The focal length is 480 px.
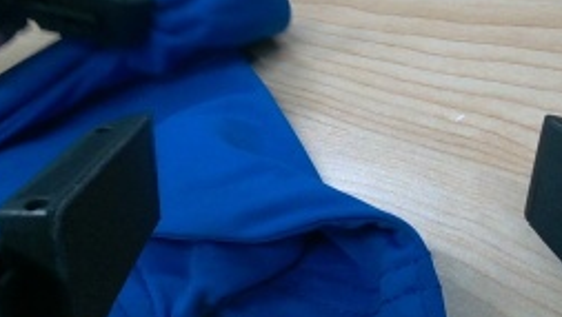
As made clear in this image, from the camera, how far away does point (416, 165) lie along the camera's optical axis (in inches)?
5.93

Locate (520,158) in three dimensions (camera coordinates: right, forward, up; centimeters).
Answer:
(7.1, 14.1, 0.0)

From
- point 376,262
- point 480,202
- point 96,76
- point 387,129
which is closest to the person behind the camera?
point 376,262

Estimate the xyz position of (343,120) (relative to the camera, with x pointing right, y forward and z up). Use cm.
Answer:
(2.3, 17.4, 1.4)

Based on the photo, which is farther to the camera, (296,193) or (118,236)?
(296,193)

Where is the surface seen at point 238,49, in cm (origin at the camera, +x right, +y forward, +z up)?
(-1.9, 22.2, 5.1)

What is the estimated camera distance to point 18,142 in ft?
0.69

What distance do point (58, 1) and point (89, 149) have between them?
0.368 feet

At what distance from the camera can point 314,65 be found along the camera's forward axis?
0.20 metres

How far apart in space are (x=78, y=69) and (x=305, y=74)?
95 mm

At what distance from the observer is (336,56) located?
0.20m

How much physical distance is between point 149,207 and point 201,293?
0.03 meters

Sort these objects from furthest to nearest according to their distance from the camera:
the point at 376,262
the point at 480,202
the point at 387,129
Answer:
the point at 387,129 → the point at 480,202 → the point at 376,262

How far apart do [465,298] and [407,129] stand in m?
0.06

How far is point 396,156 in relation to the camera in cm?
15.6

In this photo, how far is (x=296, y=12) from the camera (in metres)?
0.23

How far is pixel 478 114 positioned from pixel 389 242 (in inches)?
3.01

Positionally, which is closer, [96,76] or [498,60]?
[498,60]

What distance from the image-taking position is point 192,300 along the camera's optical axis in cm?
11.7

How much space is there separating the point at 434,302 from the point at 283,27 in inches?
5.55

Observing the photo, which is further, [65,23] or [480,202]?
[65,23]

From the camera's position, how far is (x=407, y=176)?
149mm

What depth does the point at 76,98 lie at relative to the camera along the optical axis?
0.21 m
